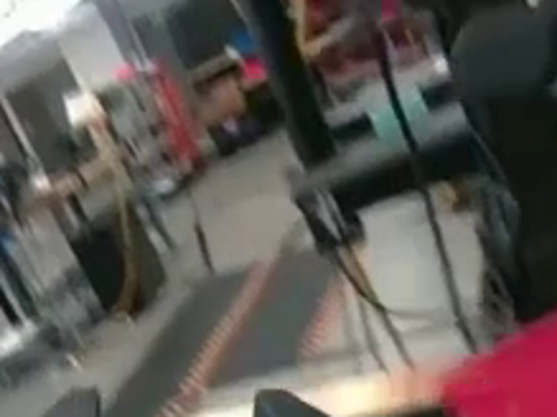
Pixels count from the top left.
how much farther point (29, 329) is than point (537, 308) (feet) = 13.9
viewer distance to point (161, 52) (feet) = 17.0
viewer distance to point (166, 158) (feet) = 17.3
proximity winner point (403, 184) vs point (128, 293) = point (403, 184)
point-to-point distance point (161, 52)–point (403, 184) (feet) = 14.2
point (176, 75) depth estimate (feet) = 17.1
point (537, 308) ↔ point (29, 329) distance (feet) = 15.1
